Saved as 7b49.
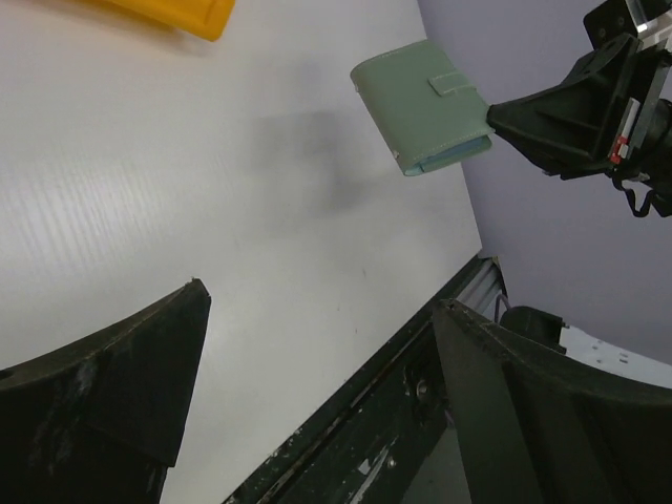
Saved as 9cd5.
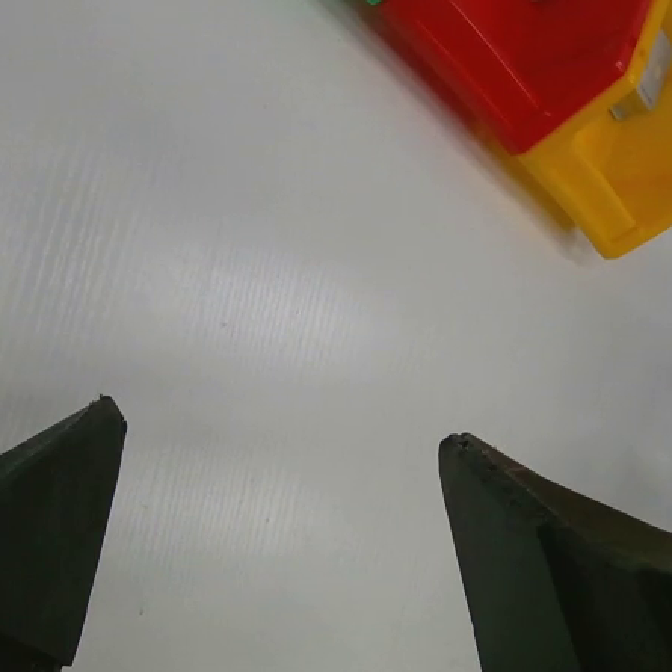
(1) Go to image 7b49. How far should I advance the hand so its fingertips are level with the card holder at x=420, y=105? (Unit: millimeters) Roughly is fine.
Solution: 205
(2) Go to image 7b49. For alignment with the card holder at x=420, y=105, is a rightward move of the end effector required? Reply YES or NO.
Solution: YES
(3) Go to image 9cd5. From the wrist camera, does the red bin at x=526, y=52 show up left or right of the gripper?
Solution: right
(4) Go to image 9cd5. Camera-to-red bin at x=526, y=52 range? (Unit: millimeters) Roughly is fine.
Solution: 350
